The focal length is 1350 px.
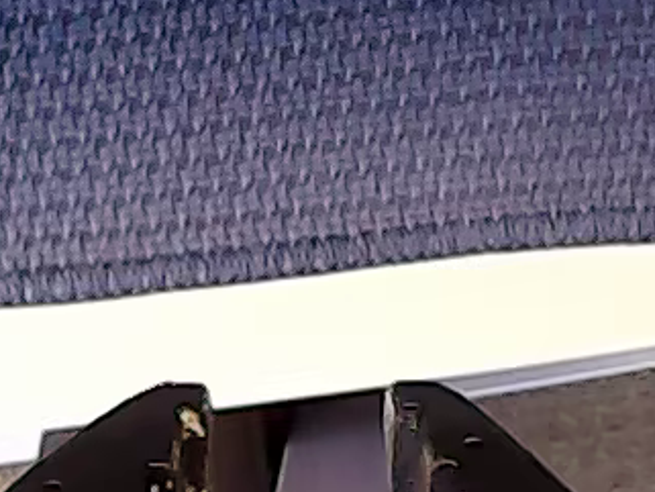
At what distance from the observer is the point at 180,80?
1.208 feet

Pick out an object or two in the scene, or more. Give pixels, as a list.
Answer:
- blue carpet strip (223, 70)

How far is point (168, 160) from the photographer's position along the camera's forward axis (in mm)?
372

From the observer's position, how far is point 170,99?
0.369 metres

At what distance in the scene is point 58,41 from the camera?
36.6cm

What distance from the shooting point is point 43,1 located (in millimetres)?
364
